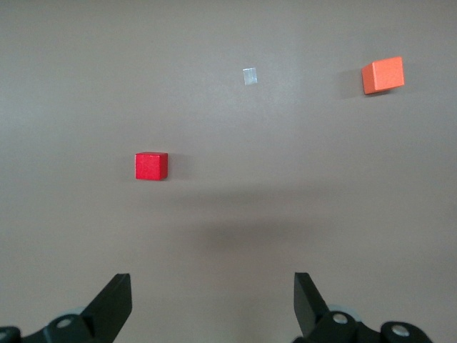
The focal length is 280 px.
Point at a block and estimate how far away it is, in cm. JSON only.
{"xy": [383, 75], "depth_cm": 49.1}
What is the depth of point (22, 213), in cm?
61.9
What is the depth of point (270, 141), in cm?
55.4
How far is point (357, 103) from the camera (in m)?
0.53
